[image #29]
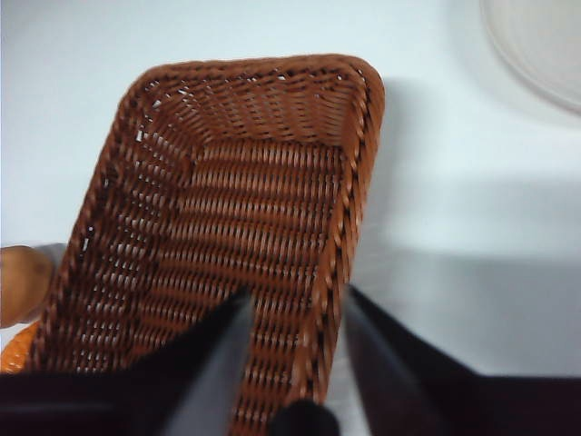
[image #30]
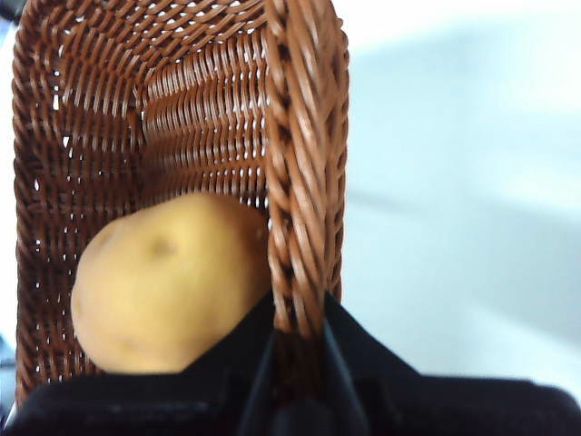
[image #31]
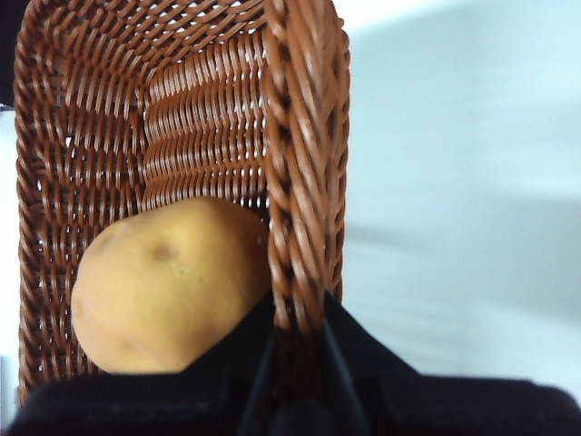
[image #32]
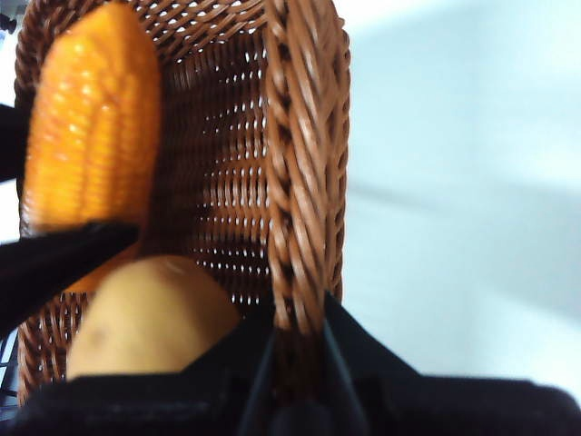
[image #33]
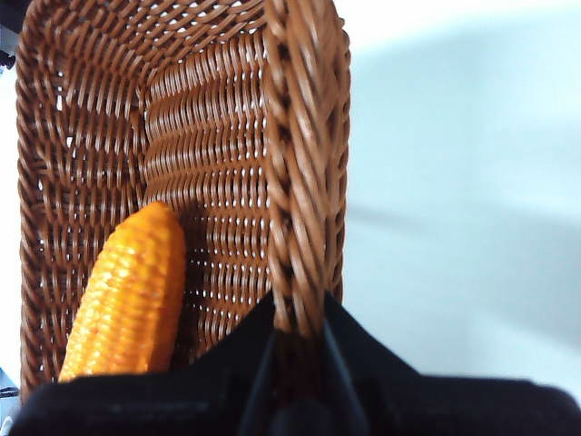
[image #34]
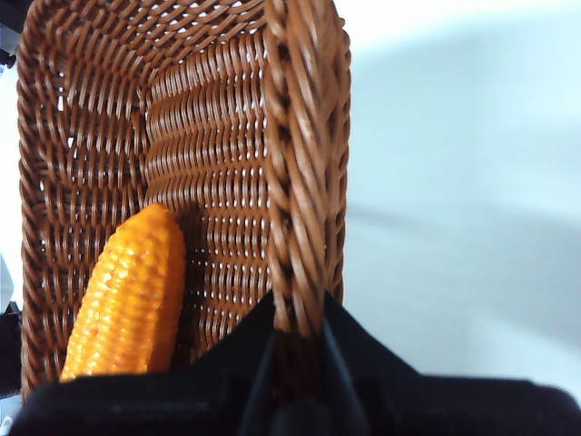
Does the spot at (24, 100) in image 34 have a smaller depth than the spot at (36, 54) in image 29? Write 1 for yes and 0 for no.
1

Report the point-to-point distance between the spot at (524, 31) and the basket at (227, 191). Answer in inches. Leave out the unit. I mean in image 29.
9.1

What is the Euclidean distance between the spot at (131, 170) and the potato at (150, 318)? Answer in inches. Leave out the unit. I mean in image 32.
2.9

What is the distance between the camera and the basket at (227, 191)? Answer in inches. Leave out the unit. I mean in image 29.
12.3

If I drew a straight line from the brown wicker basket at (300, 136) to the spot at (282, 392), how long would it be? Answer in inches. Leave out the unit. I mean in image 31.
2.5

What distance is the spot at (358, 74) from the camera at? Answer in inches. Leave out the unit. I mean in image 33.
14.1

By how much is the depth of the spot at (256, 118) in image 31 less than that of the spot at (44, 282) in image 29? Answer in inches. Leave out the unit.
4.6

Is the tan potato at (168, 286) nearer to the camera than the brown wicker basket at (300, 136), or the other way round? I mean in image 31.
brown wicker basket

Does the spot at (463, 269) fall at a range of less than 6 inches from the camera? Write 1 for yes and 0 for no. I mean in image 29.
0

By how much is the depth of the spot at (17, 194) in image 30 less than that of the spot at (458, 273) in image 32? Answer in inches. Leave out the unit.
2.3

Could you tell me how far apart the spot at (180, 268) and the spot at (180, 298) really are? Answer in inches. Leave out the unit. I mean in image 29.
0.9

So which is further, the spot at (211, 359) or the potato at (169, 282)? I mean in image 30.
potato at (169, 282)

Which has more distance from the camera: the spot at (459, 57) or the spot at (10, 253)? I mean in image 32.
spot at (459, 57)

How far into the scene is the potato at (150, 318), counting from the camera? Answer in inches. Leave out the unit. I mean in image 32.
4.9

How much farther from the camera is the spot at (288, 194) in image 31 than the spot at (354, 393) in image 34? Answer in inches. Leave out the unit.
1.1

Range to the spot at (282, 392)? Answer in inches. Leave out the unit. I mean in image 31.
4.0

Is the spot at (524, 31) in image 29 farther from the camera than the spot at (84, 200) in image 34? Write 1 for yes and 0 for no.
1

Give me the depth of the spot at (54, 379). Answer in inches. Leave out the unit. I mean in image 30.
8.2

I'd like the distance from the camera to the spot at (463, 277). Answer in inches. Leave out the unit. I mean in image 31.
10.6

